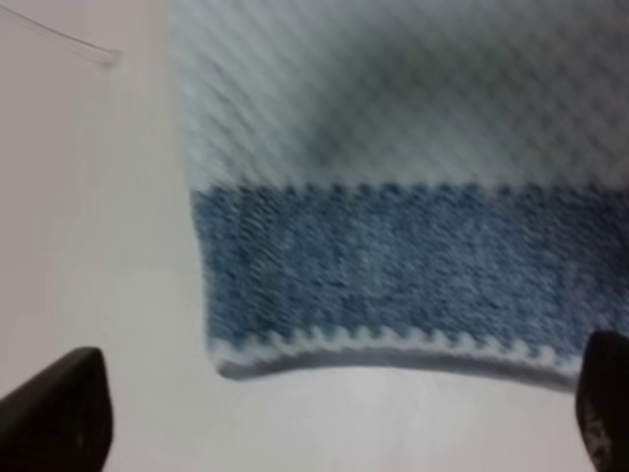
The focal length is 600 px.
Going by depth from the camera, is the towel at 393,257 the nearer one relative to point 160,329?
Yep.
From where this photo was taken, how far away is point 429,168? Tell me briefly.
Somewhere near 0.184 meters.
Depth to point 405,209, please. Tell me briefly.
Point 405,209 sits about 0.186 meters away.
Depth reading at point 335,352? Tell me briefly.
About 0.190 meters from the camera.
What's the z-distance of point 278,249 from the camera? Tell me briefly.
Somewhere near 0.186 meters.
